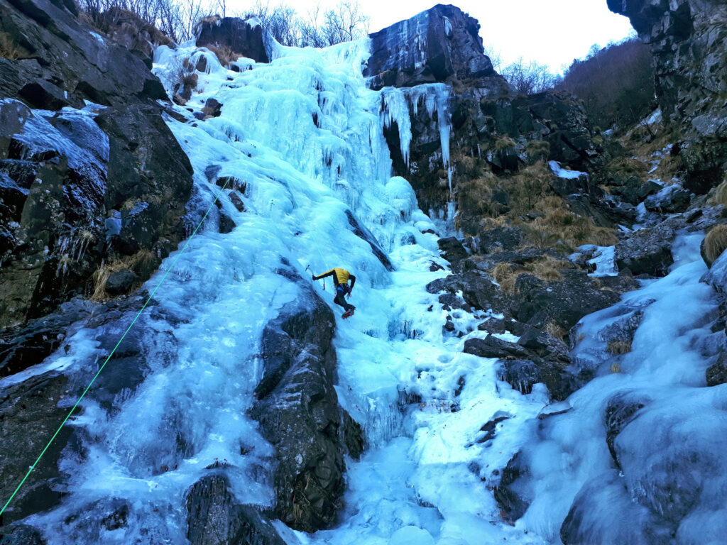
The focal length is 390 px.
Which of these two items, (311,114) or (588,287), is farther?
(311,114)

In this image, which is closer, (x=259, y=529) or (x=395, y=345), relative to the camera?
(x=259, y=529)

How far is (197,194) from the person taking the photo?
794 cm

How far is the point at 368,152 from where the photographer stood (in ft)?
55.8

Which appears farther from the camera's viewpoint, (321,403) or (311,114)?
(311,114)

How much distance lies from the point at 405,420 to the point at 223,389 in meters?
2.89

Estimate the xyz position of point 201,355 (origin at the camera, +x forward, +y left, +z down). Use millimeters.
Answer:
(5074, 2137, 1099)

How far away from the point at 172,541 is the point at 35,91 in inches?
330

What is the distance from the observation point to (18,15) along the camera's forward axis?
338 inches

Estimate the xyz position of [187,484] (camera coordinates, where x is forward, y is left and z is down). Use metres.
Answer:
(3.68, 1.69, 2.03)

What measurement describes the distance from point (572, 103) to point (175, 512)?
21.3 metres

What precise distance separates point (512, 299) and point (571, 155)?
11.7 meters

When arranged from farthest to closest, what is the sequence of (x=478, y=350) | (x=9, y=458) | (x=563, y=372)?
(x=478, y=350) > (x=563, y=372) > (x=9, y=458)

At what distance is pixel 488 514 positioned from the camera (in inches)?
166

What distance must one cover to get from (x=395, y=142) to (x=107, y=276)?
14.6 meters

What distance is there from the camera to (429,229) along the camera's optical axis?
15.1m

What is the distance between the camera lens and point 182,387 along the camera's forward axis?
4.54 metres

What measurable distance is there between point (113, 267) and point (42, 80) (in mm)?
4809

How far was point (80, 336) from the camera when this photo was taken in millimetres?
4637

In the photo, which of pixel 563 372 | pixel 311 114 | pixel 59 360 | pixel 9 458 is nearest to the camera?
pixel 9 458

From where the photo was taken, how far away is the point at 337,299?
7.90 m

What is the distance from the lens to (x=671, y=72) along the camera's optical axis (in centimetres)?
1619

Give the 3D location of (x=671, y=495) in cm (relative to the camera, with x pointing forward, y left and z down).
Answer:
(281, -225, 163)
